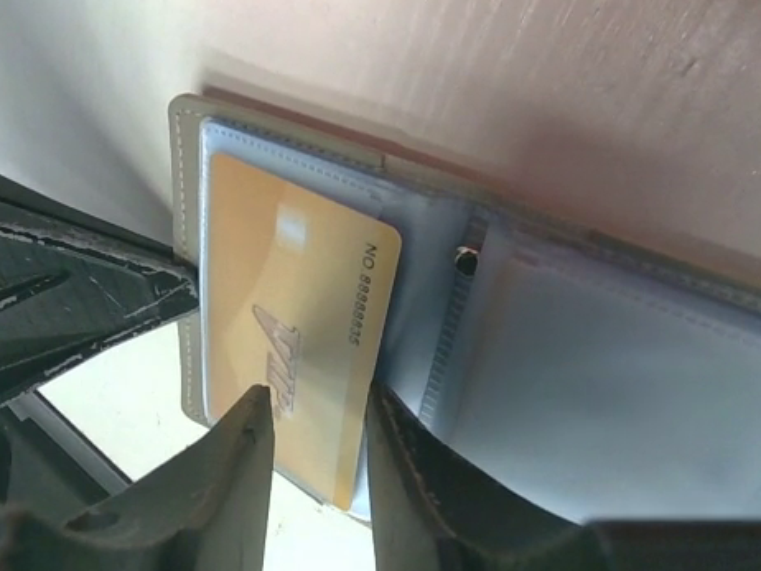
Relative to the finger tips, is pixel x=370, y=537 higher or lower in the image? lower
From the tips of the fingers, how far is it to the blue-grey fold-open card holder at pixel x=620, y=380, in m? about 0.064 m
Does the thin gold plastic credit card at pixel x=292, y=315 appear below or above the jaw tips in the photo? above
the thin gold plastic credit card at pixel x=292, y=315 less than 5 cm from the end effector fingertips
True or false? true
